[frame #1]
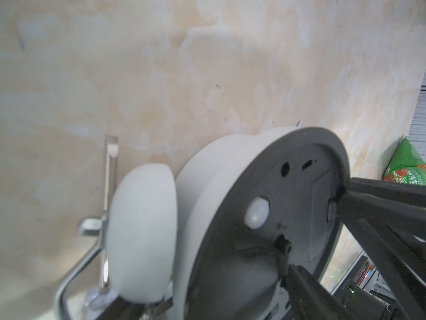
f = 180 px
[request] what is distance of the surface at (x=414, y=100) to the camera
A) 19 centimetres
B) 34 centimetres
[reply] B
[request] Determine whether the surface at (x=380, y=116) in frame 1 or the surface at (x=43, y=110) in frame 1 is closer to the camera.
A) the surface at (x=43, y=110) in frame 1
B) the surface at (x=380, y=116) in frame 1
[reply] A
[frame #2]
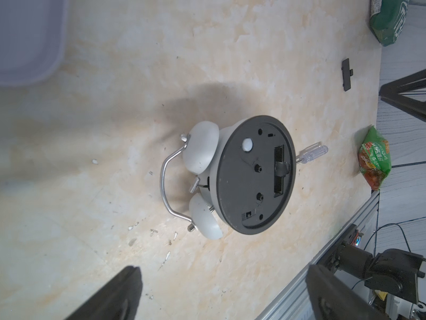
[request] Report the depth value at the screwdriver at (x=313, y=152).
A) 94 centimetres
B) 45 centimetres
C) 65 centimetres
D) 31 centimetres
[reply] D
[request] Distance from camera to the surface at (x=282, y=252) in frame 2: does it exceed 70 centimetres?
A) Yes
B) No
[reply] B
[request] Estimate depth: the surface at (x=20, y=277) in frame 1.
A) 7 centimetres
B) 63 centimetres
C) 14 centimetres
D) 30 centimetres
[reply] A
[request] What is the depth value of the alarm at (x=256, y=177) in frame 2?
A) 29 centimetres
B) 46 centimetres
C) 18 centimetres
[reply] C
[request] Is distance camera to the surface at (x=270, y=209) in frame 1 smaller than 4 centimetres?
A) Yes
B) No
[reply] B
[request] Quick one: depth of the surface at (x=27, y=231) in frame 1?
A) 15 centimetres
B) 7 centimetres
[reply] B
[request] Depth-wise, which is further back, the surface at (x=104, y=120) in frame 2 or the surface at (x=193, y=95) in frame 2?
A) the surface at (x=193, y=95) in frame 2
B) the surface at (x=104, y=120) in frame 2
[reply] A
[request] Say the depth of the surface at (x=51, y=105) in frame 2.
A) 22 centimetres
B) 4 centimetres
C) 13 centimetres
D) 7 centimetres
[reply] C
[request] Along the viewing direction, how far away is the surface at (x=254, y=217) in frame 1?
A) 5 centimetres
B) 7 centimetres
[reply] B
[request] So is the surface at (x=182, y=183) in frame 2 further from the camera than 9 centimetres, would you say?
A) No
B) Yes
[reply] B
